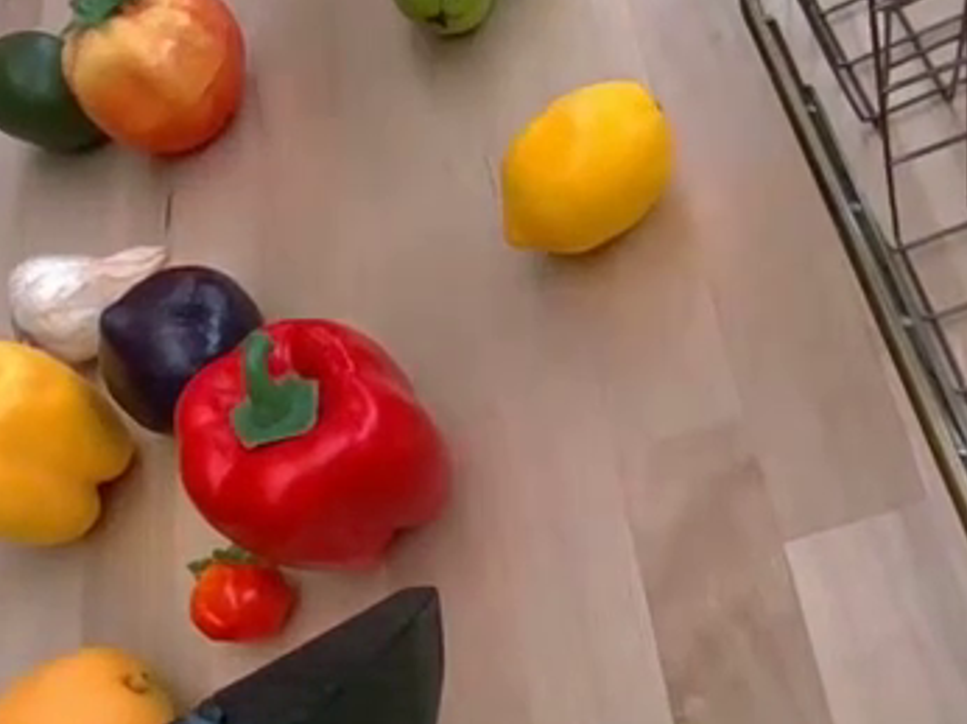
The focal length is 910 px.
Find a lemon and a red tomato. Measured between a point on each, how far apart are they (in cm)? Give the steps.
Lemon: pixel (588, 163), depth ≈ 31.5 cm
Red tomato: pixel (244, 596), depth ≈ 32.1 cm
Offset in the image plane ≈ 19.4 cm
Depth offset = 32.1 - 31.5 = 0.6 cm
Straight-line distance = sqrt(offset in the image plane^2 + depth offset^2) = sqrt(19.4^2 + 0.6^2) = 19.4 cm
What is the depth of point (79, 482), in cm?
36.6
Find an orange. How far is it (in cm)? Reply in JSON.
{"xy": [85, 705], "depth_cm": 30.2}
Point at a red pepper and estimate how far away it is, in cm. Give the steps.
Position in the image: (314, 454)
Opposite edges: (238, 350), (378, 556)
Span in pixels = sqrt((378 - 238)^2 + (556 - 350)^2) = 249 px
Physical span ≈ 7.9 cm
Distance from the camera = focal length * physical span / span in pixels = 910 * 7.9 / 249 = 28.9 cm
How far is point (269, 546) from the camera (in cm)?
28.4
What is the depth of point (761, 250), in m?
0.332
